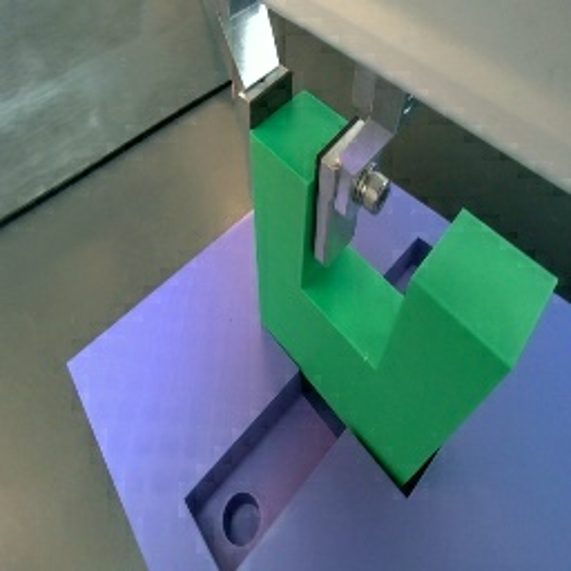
In this image, the depth of point (235, 442) is roughly 17.4 cm.
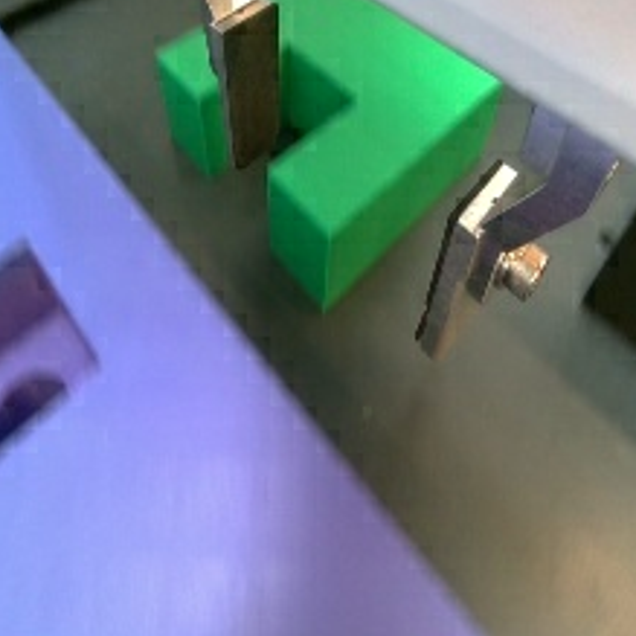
In this image, the depth of point (588, 387) is roughly 15.5 cm.
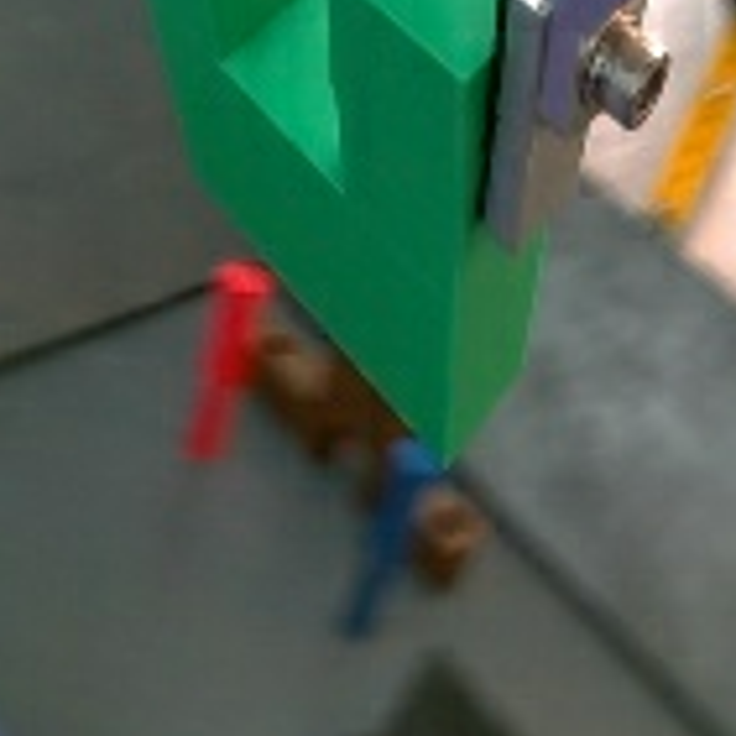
In this image, the depth of point (472, 498) is roughly 58.5 cm.
